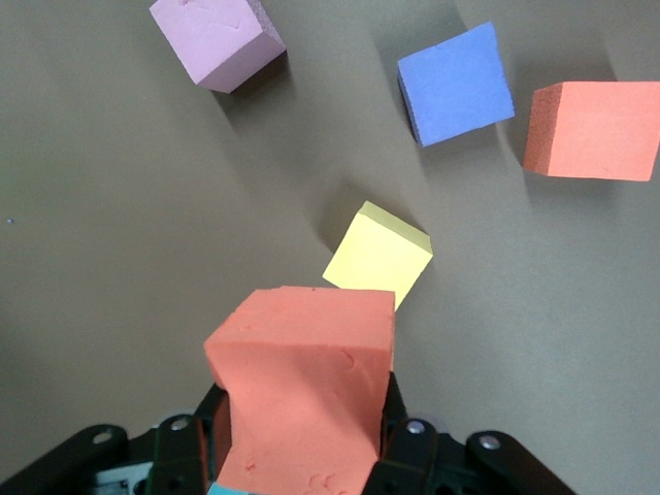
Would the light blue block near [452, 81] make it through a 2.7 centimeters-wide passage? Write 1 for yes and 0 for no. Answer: 0
